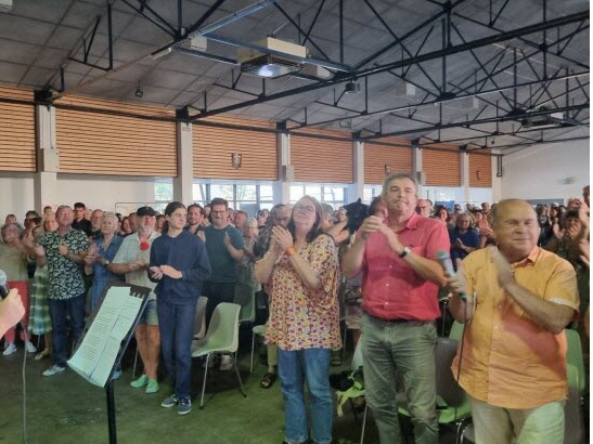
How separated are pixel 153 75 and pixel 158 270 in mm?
5505

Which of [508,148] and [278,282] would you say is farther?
[508,148]

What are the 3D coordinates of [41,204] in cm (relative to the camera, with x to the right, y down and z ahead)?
(-385, -27, 715)

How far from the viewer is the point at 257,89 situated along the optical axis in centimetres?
925

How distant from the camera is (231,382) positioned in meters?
3.89

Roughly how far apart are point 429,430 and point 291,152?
8811 mm

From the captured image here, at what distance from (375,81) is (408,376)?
26.8ft

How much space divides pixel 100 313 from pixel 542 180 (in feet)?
5.62

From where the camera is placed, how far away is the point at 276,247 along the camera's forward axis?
2.63 m

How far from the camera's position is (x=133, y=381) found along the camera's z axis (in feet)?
12.4

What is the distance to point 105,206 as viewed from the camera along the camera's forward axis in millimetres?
8398

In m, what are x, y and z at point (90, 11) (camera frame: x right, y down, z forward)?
(-2.48, -2.55, 5.76)

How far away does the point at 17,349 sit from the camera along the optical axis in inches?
187

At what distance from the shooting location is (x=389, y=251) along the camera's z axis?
2203 millimetres

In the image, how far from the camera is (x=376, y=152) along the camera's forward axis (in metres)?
8.14

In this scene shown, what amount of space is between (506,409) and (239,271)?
9.56 ft

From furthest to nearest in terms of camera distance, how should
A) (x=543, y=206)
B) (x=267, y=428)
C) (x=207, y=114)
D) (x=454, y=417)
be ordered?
(x=207, y=114), (x=267, y=428), (x=454, y=417), (x=543, y=206)

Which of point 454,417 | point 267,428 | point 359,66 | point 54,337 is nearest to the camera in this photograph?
point 454,417

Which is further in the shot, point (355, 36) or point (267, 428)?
point (355, 36)

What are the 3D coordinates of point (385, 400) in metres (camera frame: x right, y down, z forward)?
(0.39, 0.80, 2.33)

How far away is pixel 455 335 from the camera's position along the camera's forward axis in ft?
8.74

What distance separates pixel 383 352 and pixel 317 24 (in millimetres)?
6043

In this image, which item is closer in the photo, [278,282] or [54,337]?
[278,282]
